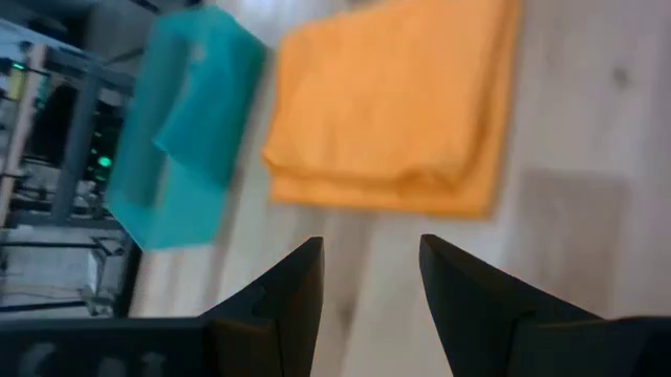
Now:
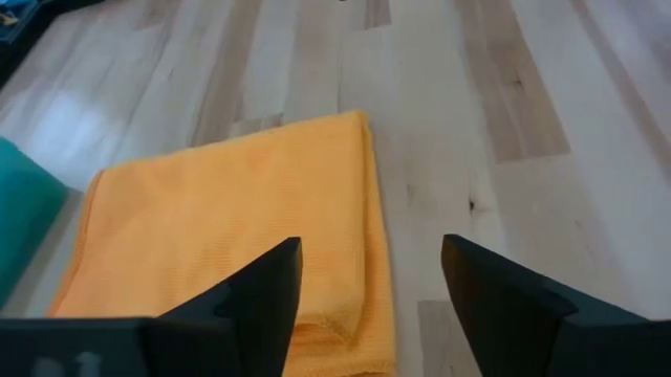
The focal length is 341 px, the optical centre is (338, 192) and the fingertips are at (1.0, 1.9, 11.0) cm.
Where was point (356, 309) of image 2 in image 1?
[460, 165]
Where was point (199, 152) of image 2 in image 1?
[355, 16]
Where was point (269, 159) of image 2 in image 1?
[411, 23]
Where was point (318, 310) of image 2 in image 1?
[427, 164]
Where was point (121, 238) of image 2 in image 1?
[300, 92]
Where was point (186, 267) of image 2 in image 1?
[343, 119]
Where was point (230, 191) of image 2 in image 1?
[376, 55]
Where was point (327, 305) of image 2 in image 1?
[436, 159]
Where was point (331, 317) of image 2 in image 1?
[437, 170]
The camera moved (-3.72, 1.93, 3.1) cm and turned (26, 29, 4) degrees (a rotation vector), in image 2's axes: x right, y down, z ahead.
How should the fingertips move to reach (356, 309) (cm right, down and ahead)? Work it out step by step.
Match in image 1: (460, 165)
Lens distortion: small
Without the rotation = (460, 165) rotated by (-26, -29, -4) degrees = (285, 324)
Disparity in x = 285 − 356 = -71 px
Pixels from centre = 285 − 338 = -53 px
Depth = (focal length × move right − pixels from centre × move ahead) / disparity = (341 × (-3.72) − (-53) × 3.1) / (-71) = (-1268.52 − (-164.3)) / (-71) = -1104.22 / (-71) = 15.6 cm
Right of the camera = (x − centre x) × depth / focal length = (356 − 338) × 15.6 / 341 = 0.8 cm
Down from the camera = (y − centre y) × depth / focal length = (309 − 192) × 15.6 / 341 = 5.4 cm
From the fingertips = (right, down, depth) − fingertips = (0.8, 5.4, 15.6) − (1.0, 1.9, 11.0) = (-0.2, 3.5, 4.6) cm
Between the fingers? no
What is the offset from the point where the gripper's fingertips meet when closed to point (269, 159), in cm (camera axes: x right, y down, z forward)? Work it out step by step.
Match in image 1: (411, 23)
Lens distortion: small
Without the rotation = (411, 23) rotated by (-26, -29, -4) degrees = (227, 192)
Disparity in x = 227 − 269 = -42 px
Pixels from centre = 227 − 338 = -111 px
Depth = (focal length × move right − pixels from centre × move ahead) / disparity = (341 × (-3.72) − (-111) × 3.1) / (-42) = (-1268.52 − (-344.1)) / (-42) = -924.42 / (-42) = 22.0 cm
Right of the camera = (x − centre x) × depth / focal length = (269 − 338) × 22.0 / 341 = -4.5 cm
Down from the camera = (y − centre y) × depth / focal length = (159 − 192) × 22.0 / 341 = -2.1 cm
From the fingertips = (right, down, depth) − fingertips = (-4.5, -2.1, 22.0) − (1.0, 1.9, 11.0) = (-5.5, -4.0, 11.0) cm
Between the fingers? no
